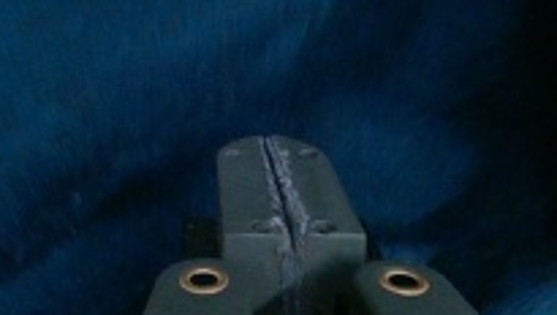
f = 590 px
Pick the farther one: point 25,80 or point 444,17. Answer: point 444,17
Pick the farther one: point 316,218 or point 25,90. Answer: point 25,90
Pick the farther one: point 240,248 or the blue knit near 112,28. Answer: the blue knit near 112,28
what is distance of point 25,199 to the camera Answer: ~0.119 m
If you measured straight from point 25,199 to the blue knit near 112,28 with a ruler, what would you get? Answer: ~0.041 m
How far does point 316,218 sit from point 25,80? Answer: ~0.073 m
Let me know the depth of point 74,305. Answer: ~0.122 m
